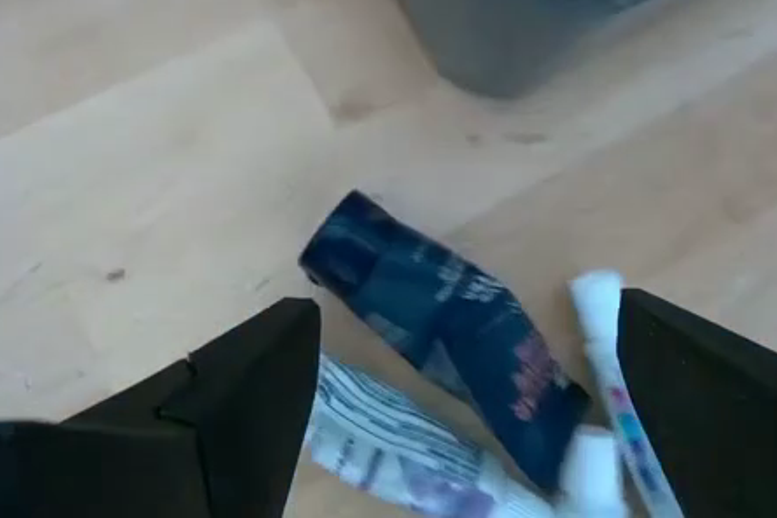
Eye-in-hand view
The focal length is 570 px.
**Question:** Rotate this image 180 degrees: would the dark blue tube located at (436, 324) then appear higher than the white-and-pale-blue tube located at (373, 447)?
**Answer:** no

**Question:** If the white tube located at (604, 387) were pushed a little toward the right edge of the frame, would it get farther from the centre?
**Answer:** yes

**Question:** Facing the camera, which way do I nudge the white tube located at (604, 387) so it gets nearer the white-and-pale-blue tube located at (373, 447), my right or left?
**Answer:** right

